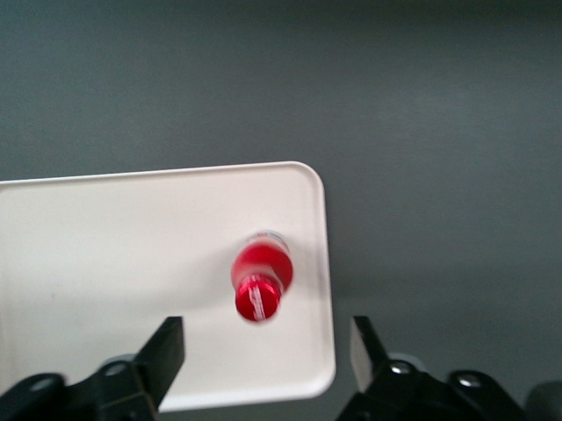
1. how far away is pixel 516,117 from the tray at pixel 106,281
50.4 cm
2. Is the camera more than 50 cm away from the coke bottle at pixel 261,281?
No
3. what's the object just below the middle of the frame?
a bottle with a red cap
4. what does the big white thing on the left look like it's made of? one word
plastic
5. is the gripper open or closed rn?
open
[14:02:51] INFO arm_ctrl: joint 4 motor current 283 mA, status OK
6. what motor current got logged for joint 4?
283 mA
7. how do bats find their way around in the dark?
Most bats use echolocation, making calls and listening for the echoes.
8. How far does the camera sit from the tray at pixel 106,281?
36.7 cm
